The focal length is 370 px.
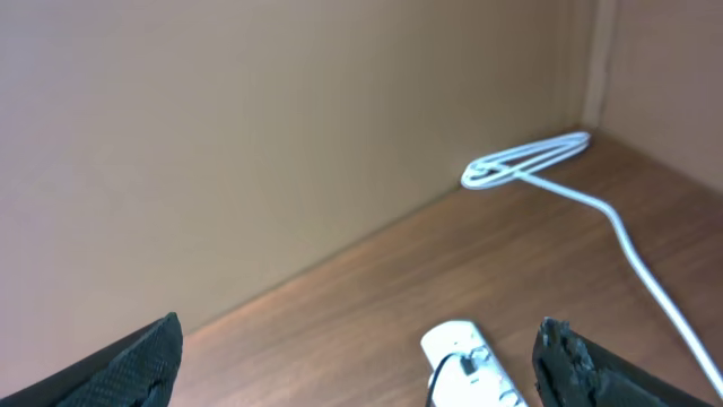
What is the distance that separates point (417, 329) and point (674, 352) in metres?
0.273

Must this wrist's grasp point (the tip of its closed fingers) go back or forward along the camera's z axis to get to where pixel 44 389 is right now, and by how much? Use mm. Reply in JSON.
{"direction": "back", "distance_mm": 35}

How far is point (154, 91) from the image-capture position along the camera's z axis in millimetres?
376

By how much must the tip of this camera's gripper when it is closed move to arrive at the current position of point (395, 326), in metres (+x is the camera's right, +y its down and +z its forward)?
(0.052, 0.134, 0.403)

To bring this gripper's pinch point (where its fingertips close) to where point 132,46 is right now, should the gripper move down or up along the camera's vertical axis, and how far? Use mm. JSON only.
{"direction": "up", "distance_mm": 183}

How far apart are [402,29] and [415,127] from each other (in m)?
0.136

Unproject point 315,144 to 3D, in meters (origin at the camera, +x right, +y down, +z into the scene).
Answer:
(-0.056, -0.076, 0.483)

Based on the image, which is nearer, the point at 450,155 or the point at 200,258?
the point at 200,258

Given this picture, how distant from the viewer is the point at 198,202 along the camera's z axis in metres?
0.471

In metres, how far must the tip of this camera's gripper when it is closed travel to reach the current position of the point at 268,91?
0.377

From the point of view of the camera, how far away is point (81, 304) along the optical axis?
0.497 metres

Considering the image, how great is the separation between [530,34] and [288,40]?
0.338 metres

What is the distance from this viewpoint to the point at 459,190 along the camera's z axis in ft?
2.060

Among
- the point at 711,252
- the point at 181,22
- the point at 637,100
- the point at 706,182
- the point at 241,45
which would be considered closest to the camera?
the point at 181,22

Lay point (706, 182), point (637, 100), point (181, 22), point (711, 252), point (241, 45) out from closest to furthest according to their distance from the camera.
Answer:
point (181, 22) → point (241, 45) → point (711, 252) → point (706, 182) → point (637, 100)

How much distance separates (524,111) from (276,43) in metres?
0.407

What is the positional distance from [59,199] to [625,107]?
2.540 feet

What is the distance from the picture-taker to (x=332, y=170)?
20.38 inches

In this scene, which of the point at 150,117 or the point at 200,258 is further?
the point at 200,258

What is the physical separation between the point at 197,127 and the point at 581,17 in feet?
1.783

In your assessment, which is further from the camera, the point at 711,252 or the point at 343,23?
the point at 711,252

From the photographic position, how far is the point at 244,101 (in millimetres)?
416

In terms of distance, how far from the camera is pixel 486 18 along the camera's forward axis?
466 mm

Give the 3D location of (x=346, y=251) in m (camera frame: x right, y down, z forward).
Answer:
(-0.020, 0.083, 0.617)

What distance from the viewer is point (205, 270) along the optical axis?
1.772 ft

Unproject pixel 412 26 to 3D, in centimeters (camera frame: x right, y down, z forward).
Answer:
(6.6, -21.1, 43.7)

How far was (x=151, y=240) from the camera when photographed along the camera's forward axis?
478mm
